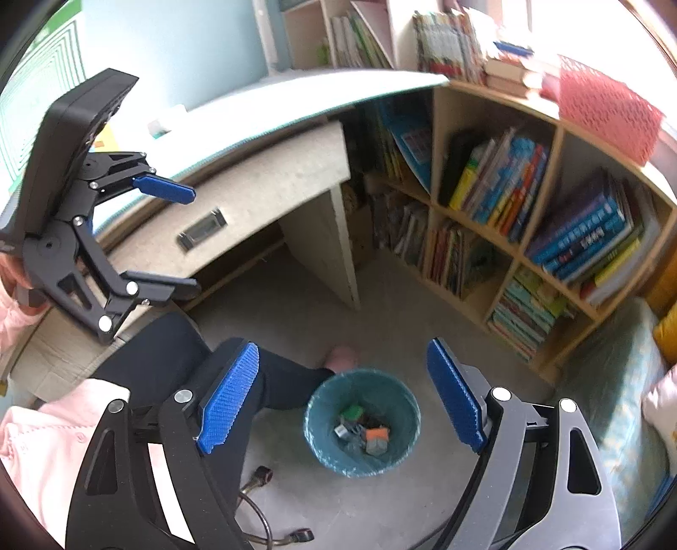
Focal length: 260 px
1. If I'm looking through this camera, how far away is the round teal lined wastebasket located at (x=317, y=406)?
approximately 0.530 m
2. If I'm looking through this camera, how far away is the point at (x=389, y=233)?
approximately 1.030 m
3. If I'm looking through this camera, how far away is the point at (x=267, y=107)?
approximately 0.312 m
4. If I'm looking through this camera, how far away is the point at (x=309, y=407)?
approximately 0.504 m
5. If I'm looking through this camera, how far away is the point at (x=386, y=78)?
approximately 0.367 m
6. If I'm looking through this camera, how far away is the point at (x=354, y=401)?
approximately 0.664 m
